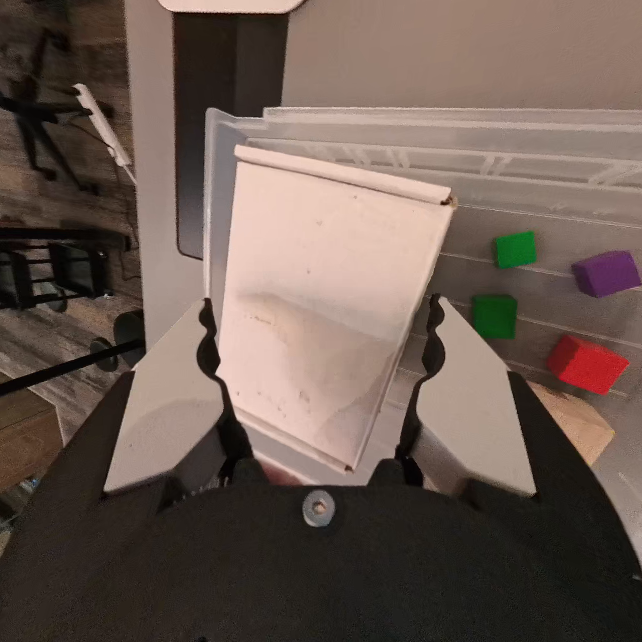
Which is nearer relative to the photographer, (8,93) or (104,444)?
(104,444)

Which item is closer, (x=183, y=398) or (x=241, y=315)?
(x=183, y=398)

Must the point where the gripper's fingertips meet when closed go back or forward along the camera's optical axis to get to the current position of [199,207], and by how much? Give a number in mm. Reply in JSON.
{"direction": "forward", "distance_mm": 133}

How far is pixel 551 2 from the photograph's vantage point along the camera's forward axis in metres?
0.152

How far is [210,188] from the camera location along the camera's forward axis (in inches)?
6.09

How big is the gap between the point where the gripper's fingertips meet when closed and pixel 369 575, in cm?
12.3

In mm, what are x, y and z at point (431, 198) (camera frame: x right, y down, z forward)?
(44, -49, 108)

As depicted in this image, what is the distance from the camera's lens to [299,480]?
1.089 ft

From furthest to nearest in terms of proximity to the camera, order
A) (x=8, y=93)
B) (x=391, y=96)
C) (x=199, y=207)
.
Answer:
(x=8, y=93)
(x=199, y=207)
(x=391, y=96)

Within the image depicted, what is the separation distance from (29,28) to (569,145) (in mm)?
2398

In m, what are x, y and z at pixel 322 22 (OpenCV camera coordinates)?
(0.001, -0.219, 0.198)

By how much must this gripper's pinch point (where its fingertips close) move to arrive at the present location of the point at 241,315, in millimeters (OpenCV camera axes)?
(-47, 12, 8)

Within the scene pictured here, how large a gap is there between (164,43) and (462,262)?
0.335m

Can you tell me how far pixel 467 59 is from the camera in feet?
0.564

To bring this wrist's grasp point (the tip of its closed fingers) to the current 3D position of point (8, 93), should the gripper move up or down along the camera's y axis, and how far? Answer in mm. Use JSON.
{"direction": "up", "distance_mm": 1267}

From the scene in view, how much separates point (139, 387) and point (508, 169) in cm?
18.3

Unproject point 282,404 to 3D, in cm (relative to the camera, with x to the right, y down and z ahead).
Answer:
(-2.4, 5.1, 16.4)

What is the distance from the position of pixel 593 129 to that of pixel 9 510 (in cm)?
578.1

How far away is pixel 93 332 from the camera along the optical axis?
1.810m

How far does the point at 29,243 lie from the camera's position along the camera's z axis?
5.816 ft

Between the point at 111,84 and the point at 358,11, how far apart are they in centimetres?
166.3

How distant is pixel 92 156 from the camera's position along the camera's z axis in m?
1.385

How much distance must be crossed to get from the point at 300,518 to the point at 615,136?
150mm

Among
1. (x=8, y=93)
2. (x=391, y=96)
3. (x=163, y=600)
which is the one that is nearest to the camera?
(x=163, y=600)

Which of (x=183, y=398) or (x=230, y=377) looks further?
(x=230, y=377)

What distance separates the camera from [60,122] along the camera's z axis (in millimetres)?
1408

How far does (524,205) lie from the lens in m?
0.178
